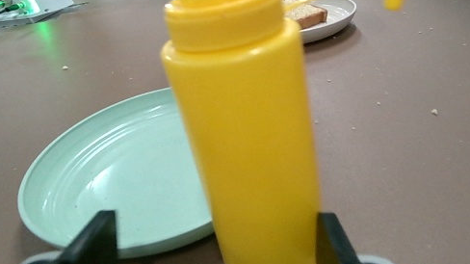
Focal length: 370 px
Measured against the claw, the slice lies right.
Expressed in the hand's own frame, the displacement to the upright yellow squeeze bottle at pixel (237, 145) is 8 mm to the right, 47 mm up and 42 mm back.
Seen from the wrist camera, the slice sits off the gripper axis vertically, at 120 mm up.
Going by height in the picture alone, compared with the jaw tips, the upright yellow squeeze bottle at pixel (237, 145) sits higher.
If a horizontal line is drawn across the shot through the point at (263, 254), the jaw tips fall above it.
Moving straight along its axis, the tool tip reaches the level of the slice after 391 mm.
